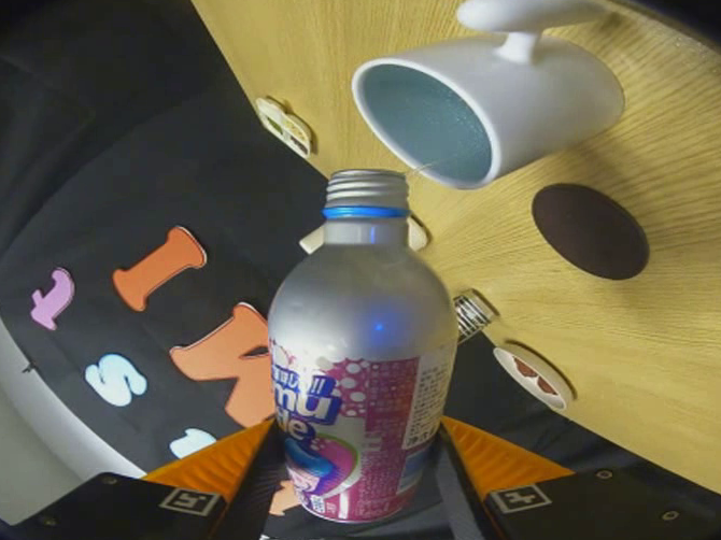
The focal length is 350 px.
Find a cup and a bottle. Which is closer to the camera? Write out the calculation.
Cup: pixel (510, 94), depth ≈ 7.0 cm
Bottle: pixel (362, 352), depth ≈ 9.3 cm
Comparison: 7.0 < 9.3
Closer: cup
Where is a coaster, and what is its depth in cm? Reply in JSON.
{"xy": [590, 230], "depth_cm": 17.1}
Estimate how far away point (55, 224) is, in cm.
62.8
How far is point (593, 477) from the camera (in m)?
0.067
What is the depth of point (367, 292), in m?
0.095
